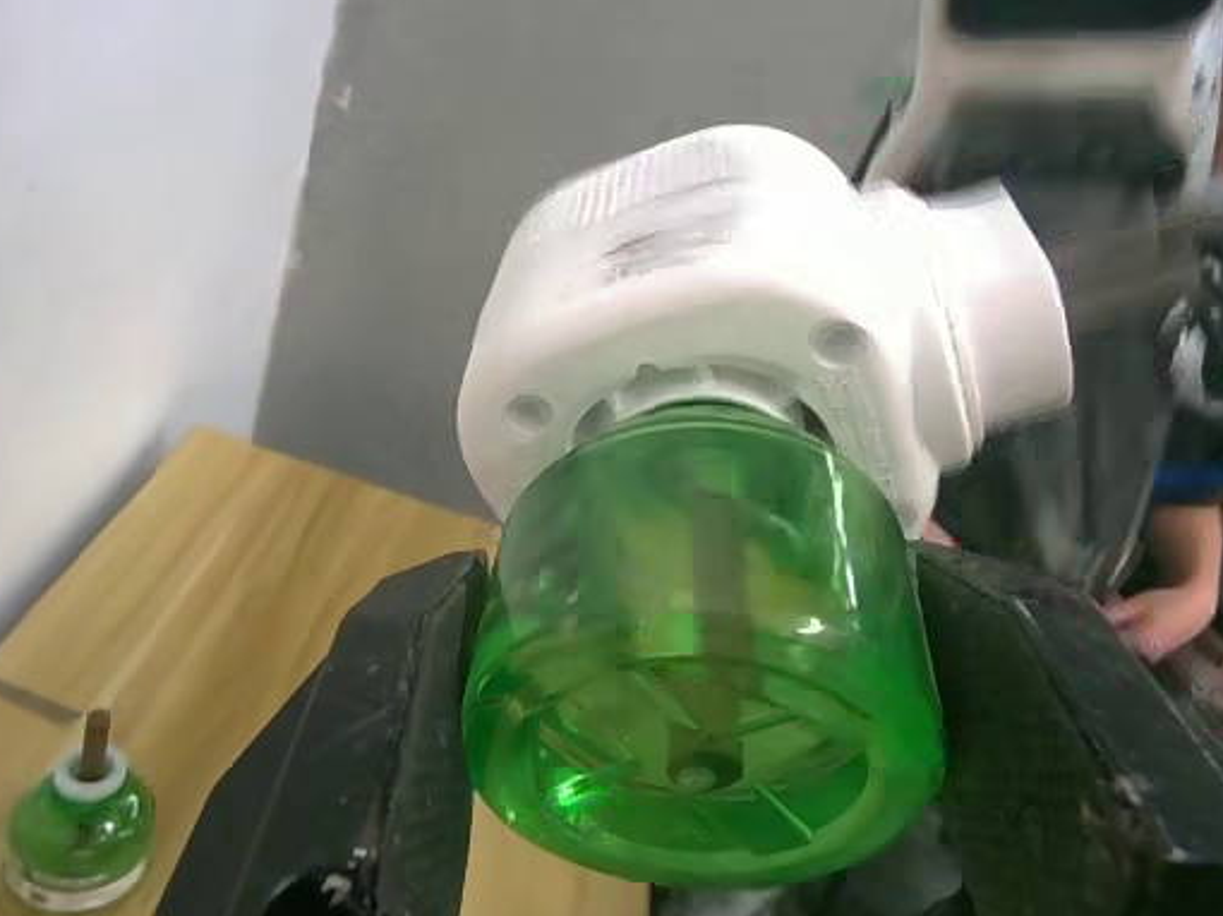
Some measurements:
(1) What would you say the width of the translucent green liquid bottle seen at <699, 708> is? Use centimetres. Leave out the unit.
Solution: 4.0
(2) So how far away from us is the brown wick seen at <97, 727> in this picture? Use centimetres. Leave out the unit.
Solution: 32.3
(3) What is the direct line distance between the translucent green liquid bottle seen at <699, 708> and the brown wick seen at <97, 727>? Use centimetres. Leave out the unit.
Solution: 30.9
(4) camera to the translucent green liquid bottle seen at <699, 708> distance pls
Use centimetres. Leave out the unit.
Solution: 8.0
